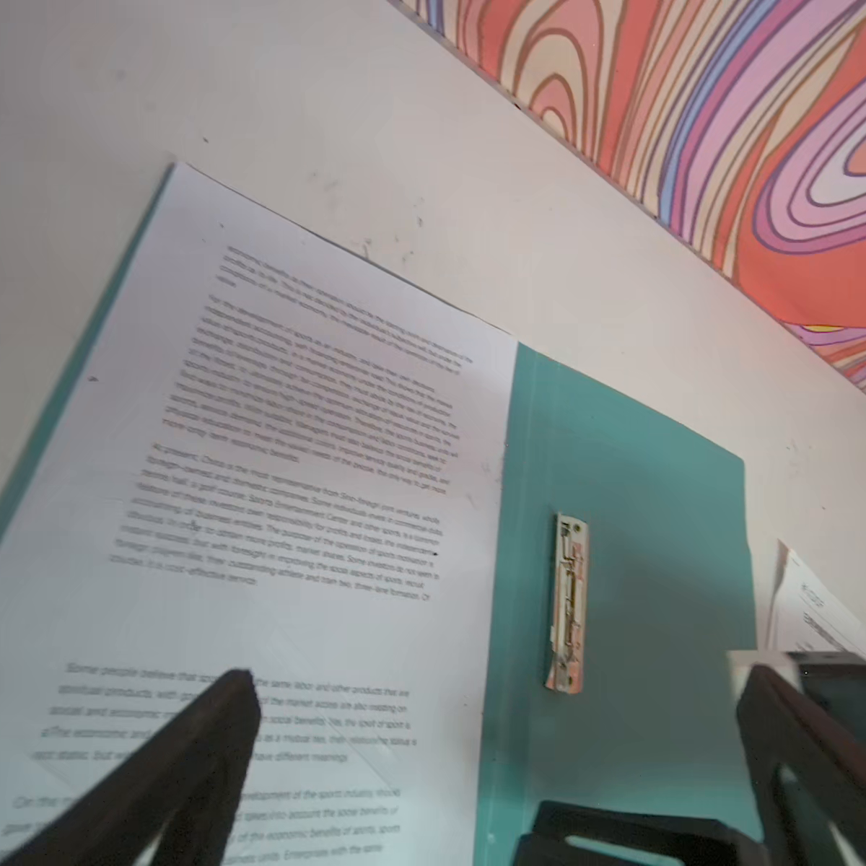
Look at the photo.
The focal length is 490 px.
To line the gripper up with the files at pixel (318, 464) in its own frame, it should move 8.4 cm left and 3.9 cm down.
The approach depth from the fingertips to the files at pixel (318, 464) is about 15.2 cm.
